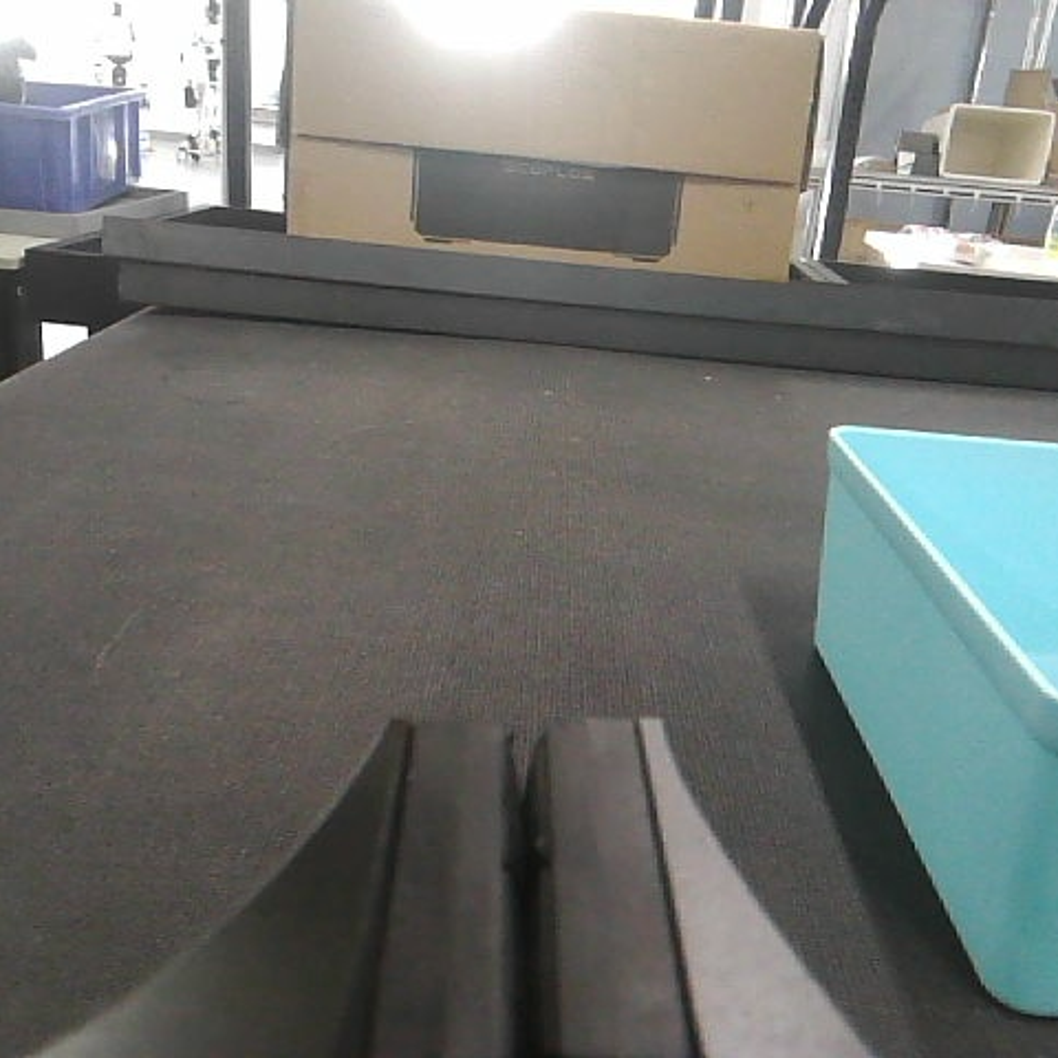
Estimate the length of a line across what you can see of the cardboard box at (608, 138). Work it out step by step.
True size ≈ 45.7 cm
Edges: (293, 109), (808, 157)
Apparent size = √((808 − 293)² + (157 − 109)²) = 517 px
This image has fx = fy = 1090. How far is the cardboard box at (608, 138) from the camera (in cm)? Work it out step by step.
Distance from the camera = focal length × true size / apparent size = 1090 × 45.7 / 517 = 96.4 cm
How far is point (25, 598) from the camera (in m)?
0.482
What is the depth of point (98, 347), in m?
0.885
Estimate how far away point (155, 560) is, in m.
0.525
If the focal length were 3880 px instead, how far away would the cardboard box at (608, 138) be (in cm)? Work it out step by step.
Distance from the camera = focal length × true size / apparent size = 3880 × 45.7 / 517 = 343.0 cm
